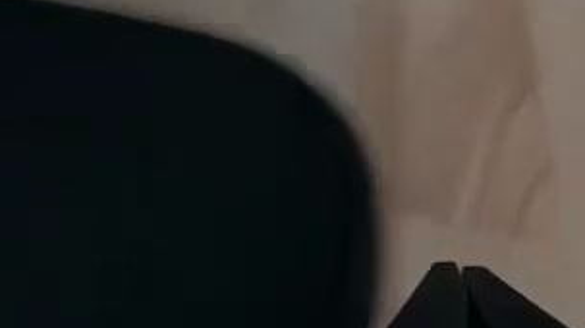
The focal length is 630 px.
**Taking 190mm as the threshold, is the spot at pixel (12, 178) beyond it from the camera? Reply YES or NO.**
NO

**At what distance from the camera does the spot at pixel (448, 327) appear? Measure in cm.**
7.6cm

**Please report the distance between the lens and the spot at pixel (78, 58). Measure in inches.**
6.4in

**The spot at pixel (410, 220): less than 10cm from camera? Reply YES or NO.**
NO

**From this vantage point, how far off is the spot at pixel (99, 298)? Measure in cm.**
13.2cm

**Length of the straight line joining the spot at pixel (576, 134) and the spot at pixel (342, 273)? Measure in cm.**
9.7cm

